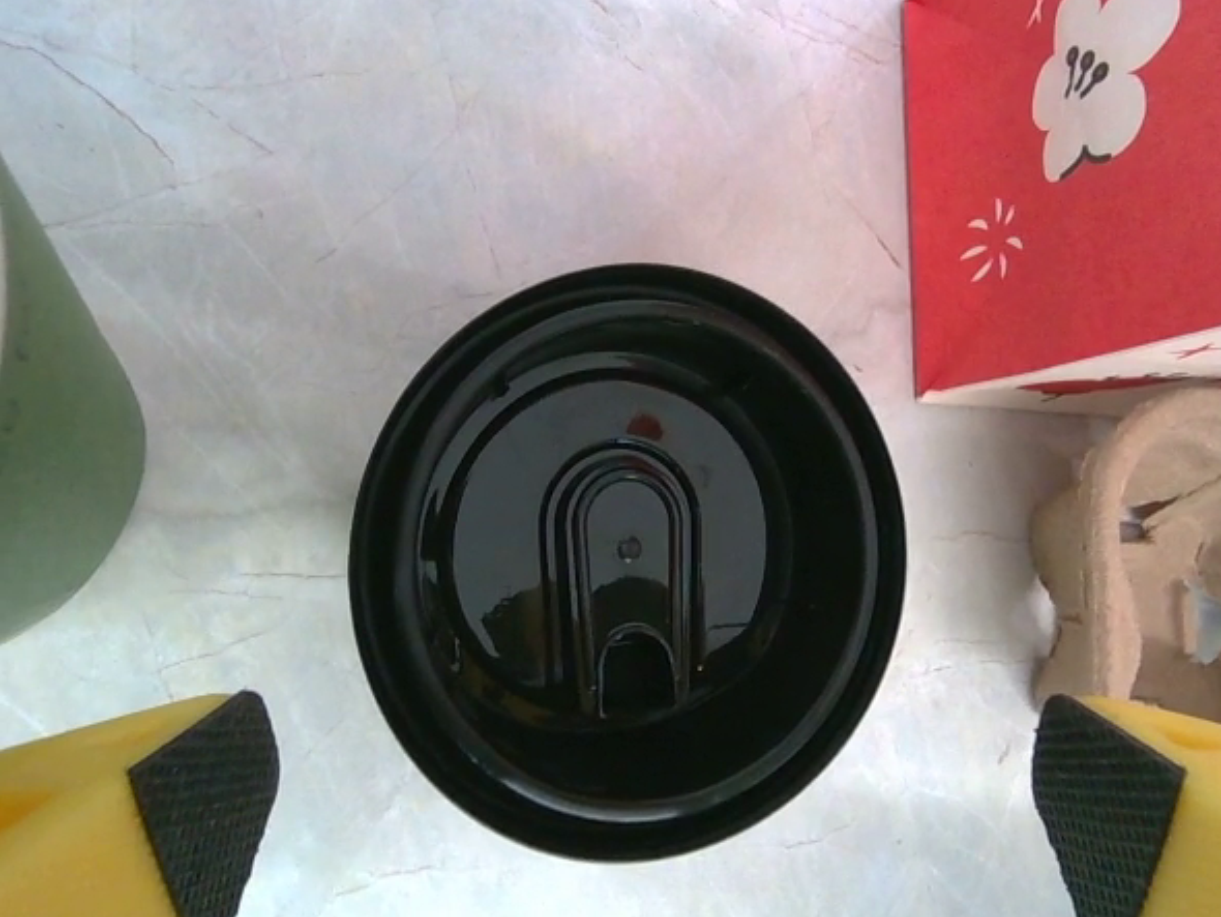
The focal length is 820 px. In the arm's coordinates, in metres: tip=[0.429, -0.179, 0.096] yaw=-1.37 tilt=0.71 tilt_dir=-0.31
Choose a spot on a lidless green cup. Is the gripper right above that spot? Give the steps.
Lidless green cup: pixel (69, 410)
Spot straight below the gripper: (551, 687)
Gap right in the image ≈ -0.062 m
Gap up in the image ≈ 0.037 m
Image right, in the arm's axes = (cos(yaw), sin(yaw)) = (cos(-1.37), sin(-1.37)) = (0.199, -0.980)
Image up, in the arm's axes = (-sin(yaw), cos(yaw)) = (0.980, 0.199)
Move = gap right × image right + gap up × image up = -0.062 × (0.199, -0.980) + 0.037 × (0.980, 0.199) = (0.024, 0.068) m
Goal = tip + move = (0.429, -0.179) + (0.024, 0.068) = (0.453, -0.111) m
Distance to move = √(0.024² + 0.068²) = 0.072 m
Lined up (within 0.02 m)? 0.072 ≥ 0.02, so no
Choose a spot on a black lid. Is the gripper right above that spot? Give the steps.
Black lid: pixel (630, 522)
Spot straight below the gripper: (551, 687)
Gap right in the image ≈ 0.013 m
Gap up in the image ≈ 0.027 m
Image right, in the arm's axes = (cos(yaw), sin(yaw)) = (cos(-1.37), sin(-1.37)) = (0.199, -0.980)
Image up, in the arm's axes = (-sin(yaw), cos(yaw)) = (0.980, 0.199)
Move = gap right × image right + gap up × image up = 0.013 × (0.199, -0.980) + 0.027 × (0.980, 0.199) = (0.029, -0.007) m
Goal = tip + move = (0.429, -0.179) + (0.029, -0.007) = (0.458, -0.186) m
Distance to move = √(0.029² + (-0.007)²) = 0.030 m
Lined up (within 0.02 m)? 0.030 ≥ 0.02, so no
